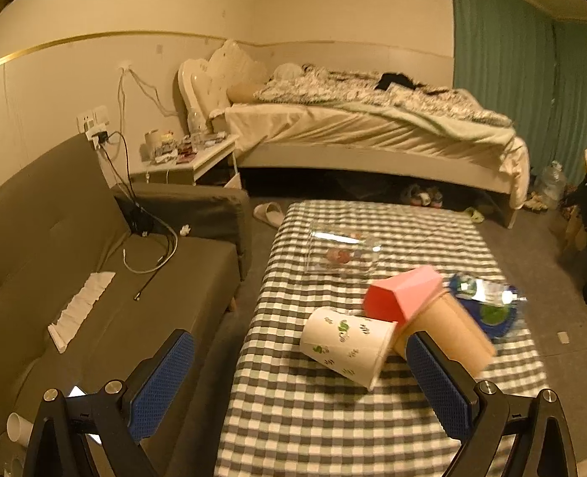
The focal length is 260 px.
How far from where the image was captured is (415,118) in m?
1.163

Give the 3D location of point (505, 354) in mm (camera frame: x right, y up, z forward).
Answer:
(274, -143, 225)

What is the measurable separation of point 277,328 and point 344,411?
12.7 centimetres

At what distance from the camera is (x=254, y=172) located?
170.2 centimetres

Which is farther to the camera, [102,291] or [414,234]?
[102,291]

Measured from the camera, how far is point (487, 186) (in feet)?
4.008

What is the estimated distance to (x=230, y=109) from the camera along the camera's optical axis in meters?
1.385

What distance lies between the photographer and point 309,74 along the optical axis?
1.513 metres

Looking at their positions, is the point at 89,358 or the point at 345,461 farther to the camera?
the point at 89,358

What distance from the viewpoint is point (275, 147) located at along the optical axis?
1393 millimetres

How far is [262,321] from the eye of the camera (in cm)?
30.3

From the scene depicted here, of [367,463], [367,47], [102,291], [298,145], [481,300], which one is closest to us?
[367,463]

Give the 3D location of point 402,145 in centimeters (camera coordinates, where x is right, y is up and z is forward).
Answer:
(58.7, 51.3, 125.8)

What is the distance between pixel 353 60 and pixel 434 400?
2946 millimetres

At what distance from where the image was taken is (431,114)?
1.156 meters

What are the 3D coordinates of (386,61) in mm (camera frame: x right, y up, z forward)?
(956, 1886, 2134)

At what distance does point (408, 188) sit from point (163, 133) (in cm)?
147.0

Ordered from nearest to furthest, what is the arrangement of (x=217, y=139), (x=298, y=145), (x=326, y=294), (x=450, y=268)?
(x=326, y=294), (x=450, y=268), (x=217, y=139), (x=298, y=145)

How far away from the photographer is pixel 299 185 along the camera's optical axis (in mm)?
1733

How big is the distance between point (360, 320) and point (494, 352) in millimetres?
142

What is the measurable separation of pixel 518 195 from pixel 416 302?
62.38 inches

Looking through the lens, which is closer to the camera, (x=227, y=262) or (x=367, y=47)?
(x=227, y=262)

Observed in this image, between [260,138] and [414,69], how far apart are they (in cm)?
204.2
